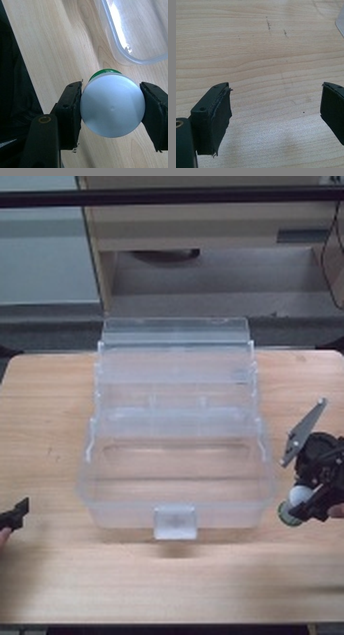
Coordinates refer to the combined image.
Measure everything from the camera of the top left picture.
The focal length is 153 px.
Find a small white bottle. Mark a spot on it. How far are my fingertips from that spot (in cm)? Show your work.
Where the fingertips would meet: pixel (109, 92), depth ≈ 11.2 cm
Small white bottle: pixel (112, 105), depth ≈ 8.7 cm
Ahead = object depth - fingertip depth = 8.7 - 11.2 = -2.5 cm
Right of the fingertips ≈ -0.1 cm
Down from the fingertips ≈ 0.6 cm
Straight-line distance = sqrt(ahead^2 + right^2 + down^2) = sqrt((-2.5)^2 + (-0.1)^2 + 0.6^2) = 2.6 cm
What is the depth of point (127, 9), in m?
0.265
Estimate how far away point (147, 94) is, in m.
0.088
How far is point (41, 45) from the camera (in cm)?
26.9
